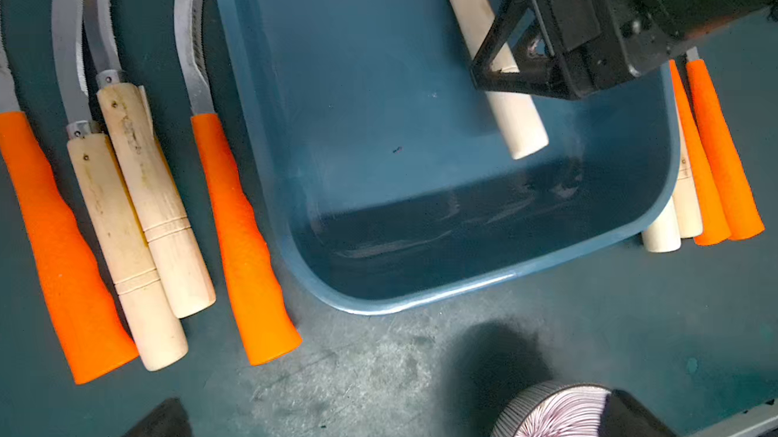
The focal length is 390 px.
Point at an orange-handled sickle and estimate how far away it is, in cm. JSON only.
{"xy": [99, 346], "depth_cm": 21.4}
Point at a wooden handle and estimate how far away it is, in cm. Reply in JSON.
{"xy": [122, 100], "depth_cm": 21.9}
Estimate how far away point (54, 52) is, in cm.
22.2
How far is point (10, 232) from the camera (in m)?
0.22
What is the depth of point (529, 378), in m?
0.30
